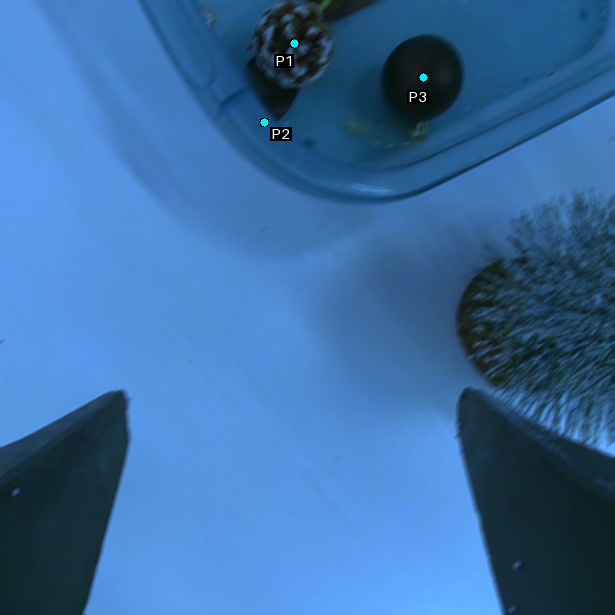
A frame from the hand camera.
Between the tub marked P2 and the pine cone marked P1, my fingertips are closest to the tub.
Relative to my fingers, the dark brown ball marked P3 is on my right.
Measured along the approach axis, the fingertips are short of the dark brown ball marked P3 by 23cm.
